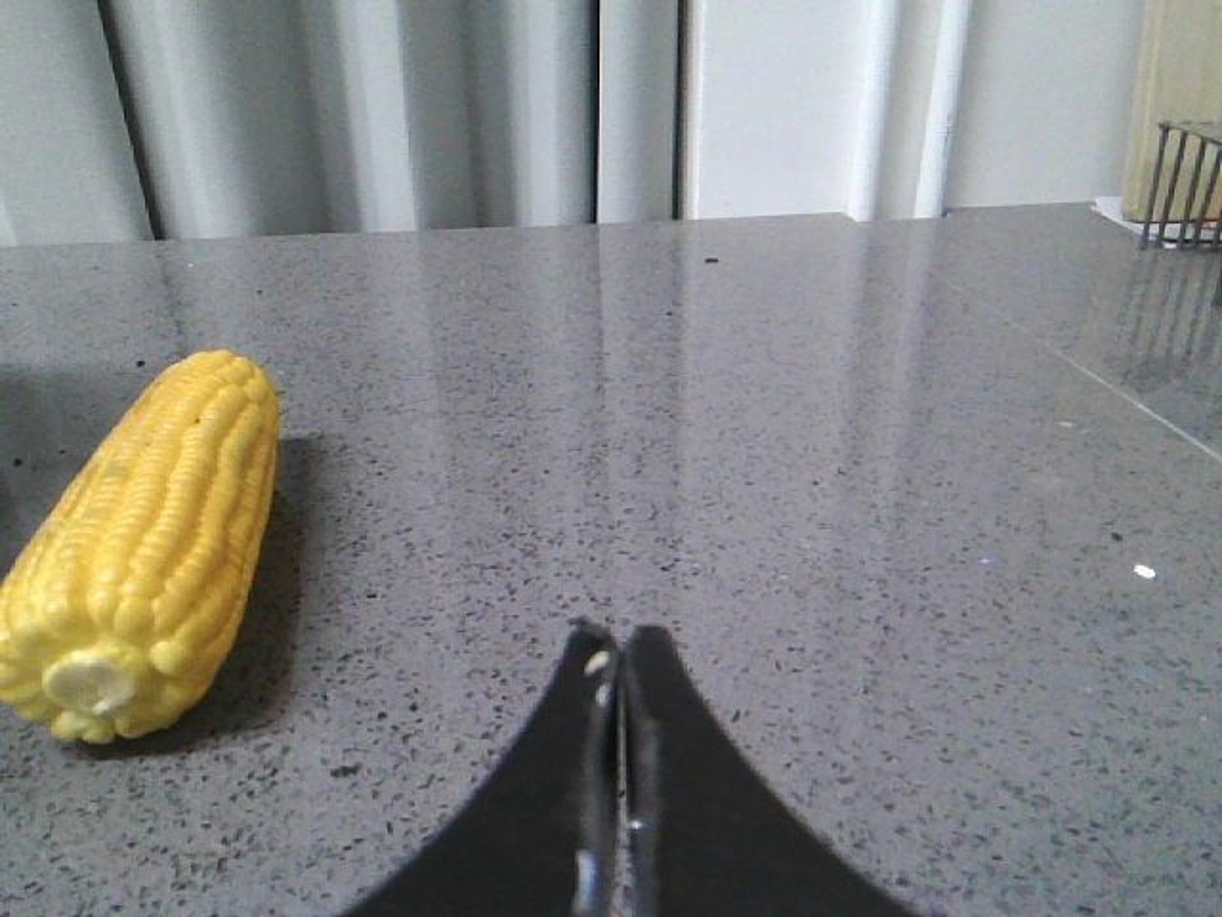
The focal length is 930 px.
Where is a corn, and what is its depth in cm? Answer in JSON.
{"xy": [142, 543], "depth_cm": 21.1}
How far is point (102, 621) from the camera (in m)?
0.198
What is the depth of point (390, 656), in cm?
24.6
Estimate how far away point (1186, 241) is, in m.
0.618
